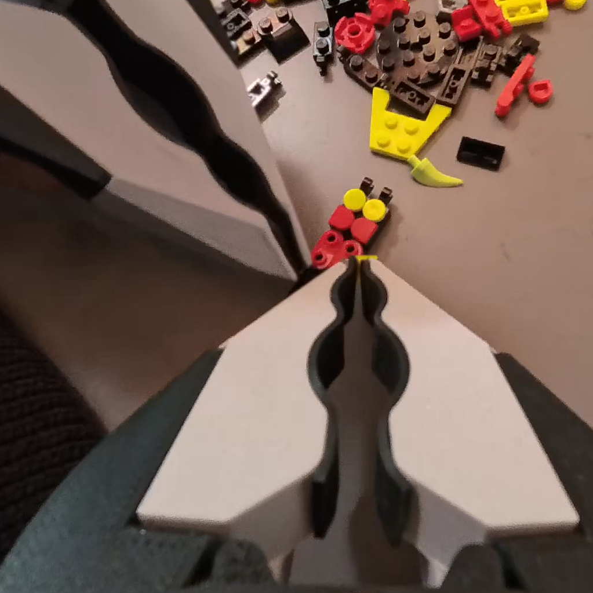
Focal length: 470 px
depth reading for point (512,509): 6.1 centimetres.
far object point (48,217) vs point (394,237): Point (48,217).
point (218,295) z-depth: 18.1 centimetres.
